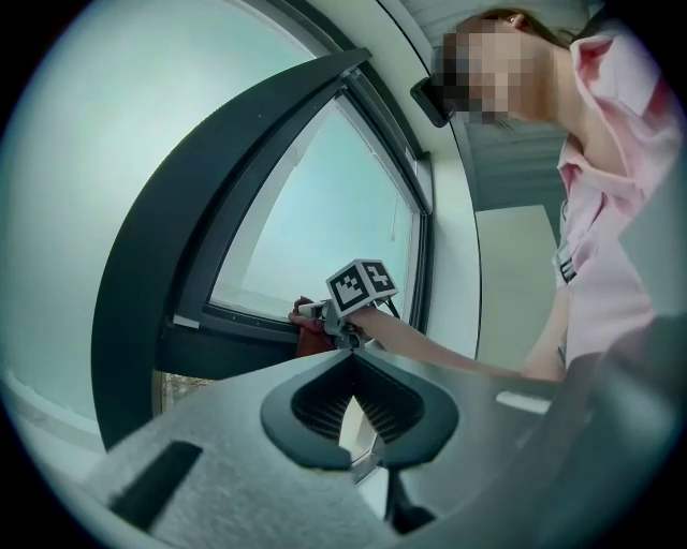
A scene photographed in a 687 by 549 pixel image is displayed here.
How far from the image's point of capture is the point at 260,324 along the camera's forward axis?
233 mm

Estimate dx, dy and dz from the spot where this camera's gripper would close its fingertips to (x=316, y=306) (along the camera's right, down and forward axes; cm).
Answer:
(-6.4, 0.9, 17.2)

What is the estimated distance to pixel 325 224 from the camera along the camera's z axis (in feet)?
1.40

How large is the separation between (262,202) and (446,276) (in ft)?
2.85

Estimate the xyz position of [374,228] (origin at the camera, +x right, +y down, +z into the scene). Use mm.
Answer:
(102, -163, 606)

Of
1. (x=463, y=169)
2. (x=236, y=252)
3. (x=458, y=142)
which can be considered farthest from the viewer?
(x=458, y=142)

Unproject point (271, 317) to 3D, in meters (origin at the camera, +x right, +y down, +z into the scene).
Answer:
(-0.141, 0.086, 0.277)

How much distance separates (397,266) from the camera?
758 mm

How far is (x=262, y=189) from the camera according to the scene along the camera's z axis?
0.962 feet

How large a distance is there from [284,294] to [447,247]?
34.69 inches

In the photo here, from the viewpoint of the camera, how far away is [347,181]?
497mm

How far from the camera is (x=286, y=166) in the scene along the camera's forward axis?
331mm

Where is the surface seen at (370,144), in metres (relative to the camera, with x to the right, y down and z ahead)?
(0.099, -0.545, 0.586)

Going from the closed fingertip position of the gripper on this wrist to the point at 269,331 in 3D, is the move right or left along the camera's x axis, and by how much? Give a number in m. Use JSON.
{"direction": "left", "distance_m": 0.129}

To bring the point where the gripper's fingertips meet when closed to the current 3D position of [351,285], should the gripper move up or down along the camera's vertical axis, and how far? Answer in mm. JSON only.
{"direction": "up", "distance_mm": 33}

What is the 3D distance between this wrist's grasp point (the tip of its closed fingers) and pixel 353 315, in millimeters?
133

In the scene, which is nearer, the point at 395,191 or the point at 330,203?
the point at 330,203

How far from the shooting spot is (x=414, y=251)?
0.86m

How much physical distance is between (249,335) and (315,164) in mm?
435

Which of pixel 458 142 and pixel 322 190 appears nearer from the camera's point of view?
pixel 322 190

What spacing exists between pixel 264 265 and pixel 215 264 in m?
0.13

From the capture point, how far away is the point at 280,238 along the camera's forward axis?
1.084 feet

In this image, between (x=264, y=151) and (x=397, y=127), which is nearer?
(x=264, y=151)

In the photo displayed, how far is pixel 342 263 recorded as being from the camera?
18.59 inches

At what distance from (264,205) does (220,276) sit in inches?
6.46

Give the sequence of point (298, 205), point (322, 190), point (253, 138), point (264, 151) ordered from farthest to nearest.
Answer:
point (322, 190), point (298, 205), point (264, 151), point (253, 138)

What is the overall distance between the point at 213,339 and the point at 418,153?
1703mm
